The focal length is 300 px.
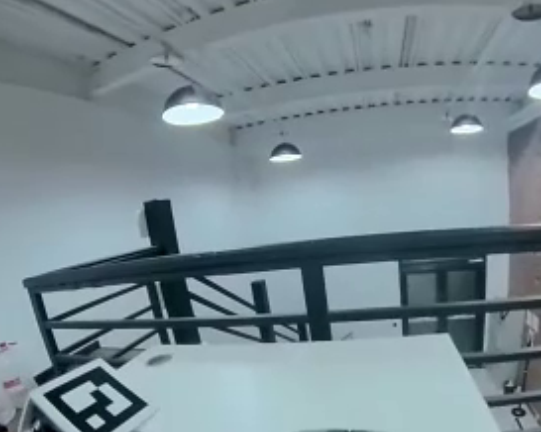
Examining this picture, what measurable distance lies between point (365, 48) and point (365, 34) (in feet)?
1.091

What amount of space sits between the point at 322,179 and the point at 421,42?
10.902ft

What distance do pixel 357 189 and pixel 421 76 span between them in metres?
2.575

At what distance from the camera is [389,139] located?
5.594 metres

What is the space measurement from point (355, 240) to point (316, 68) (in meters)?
3.824

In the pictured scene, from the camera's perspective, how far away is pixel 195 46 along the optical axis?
273.3cm

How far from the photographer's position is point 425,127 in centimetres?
534.3

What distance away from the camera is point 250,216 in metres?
6.676

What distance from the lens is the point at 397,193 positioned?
5.631 meters

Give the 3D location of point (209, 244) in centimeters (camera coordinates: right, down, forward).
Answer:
(-109.1, 48.7, 545.8)

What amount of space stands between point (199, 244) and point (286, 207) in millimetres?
2062

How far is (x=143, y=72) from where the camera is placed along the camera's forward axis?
3073 mm

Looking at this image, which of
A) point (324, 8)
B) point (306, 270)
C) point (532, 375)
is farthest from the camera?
point (532, 375)

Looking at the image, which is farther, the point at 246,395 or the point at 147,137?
the point at 147,137

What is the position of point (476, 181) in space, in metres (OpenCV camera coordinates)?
(3.928, -0.854, 5.079)

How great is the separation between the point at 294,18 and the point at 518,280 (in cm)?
580.3

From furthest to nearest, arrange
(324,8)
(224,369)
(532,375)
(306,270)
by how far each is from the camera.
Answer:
(532,375)
(324,8)
(306,270)
(224,369)

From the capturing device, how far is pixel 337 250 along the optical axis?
80.4 centimetres

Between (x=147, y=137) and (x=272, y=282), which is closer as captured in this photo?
(x=147, y=137)

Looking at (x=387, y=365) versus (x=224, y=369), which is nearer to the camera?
(x=387, y=365)

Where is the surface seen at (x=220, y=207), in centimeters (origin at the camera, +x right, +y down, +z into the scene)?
(-93.5, -17.6, 590.9)

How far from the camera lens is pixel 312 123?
6.083 m

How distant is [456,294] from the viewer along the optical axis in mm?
5569
